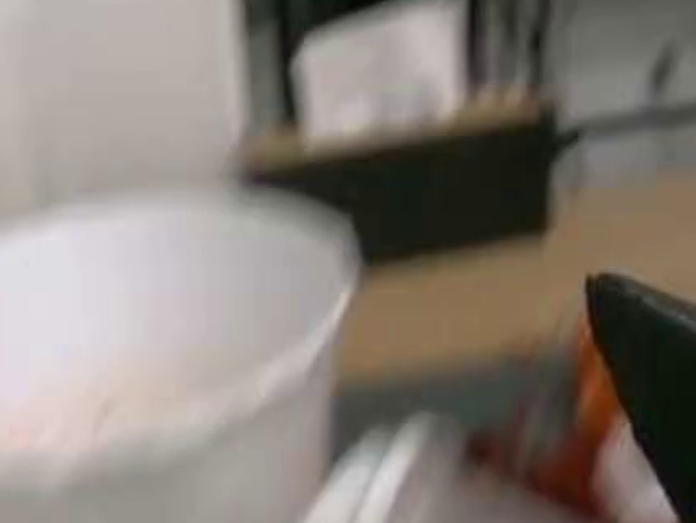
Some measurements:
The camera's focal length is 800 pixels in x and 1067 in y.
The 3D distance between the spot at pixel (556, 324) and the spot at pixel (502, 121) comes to 0.14 m.
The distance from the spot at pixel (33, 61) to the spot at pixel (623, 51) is 2.32 m.
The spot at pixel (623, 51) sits 2.64 m from the camera.
